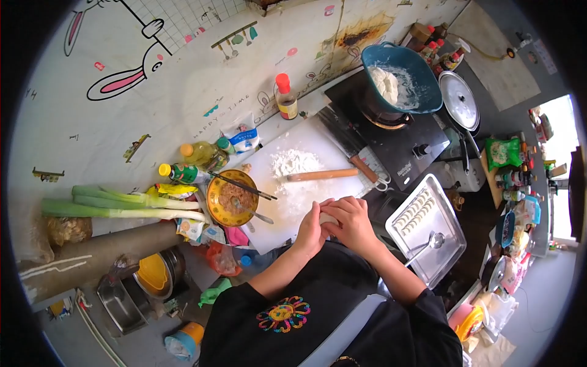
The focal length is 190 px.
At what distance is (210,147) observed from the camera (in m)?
0.517

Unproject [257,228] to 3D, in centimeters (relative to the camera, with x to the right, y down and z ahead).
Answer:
(-13.7, 12.4, 65.7)

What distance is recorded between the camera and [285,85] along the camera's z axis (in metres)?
0.447

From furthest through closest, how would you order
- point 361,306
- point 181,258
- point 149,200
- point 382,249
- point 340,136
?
point 181,258 > point 340,136 > point 149,200 > point 382,249 > point 361,306

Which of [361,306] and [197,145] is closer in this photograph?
[361,306]

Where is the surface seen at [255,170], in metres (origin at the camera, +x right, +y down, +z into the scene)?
(-0.144, -0.084, 0.659)

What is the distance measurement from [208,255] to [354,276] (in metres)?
1.008

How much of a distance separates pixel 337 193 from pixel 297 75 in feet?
1.364

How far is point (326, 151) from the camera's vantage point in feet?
2.090

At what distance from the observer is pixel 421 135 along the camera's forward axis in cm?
53.5

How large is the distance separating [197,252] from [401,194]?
141.3cm

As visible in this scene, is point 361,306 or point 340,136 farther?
point 340,136

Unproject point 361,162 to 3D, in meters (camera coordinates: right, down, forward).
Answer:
(0.222, -0.107, 0.612)

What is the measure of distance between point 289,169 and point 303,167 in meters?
0.047

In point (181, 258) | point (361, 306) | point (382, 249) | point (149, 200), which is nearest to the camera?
point (361, 306)

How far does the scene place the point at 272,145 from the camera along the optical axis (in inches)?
25.54

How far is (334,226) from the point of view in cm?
37.6

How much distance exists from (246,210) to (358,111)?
1.651 feet

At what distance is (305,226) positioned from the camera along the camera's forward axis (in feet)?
1.189

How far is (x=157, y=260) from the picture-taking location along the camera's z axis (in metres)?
0.885

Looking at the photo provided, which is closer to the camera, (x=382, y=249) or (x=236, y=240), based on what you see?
(x=382, y=249)

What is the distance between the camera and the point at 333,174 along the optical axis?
0.608 meters

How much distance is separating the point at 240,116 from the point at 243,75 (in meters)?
0.170
